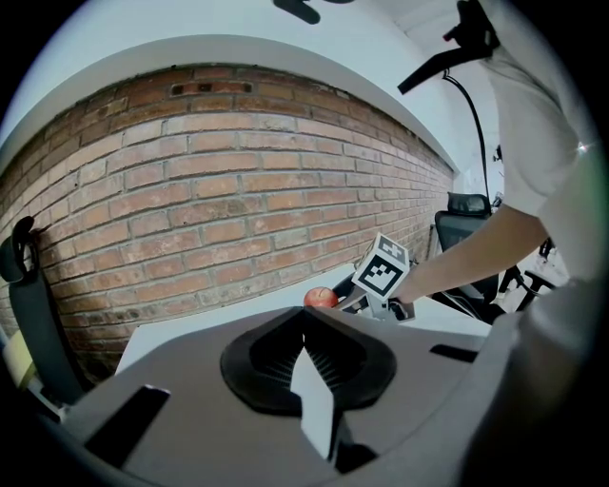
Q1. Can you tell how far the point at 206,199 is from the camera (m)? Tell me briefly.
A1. 0.307 metres or so.

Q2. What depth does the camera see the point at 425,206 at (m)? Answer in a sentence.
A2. It's about 0.970 metres away.

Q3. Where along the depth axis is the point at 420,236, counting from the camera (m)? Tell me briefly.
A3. 0.996 metres, roughly.

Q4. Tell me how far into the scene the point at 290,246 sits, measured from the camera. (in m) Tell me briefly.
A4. Looks like 0.446 metres.

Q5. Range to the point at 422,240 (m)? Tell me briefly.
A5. Roughly 1.039 metres.

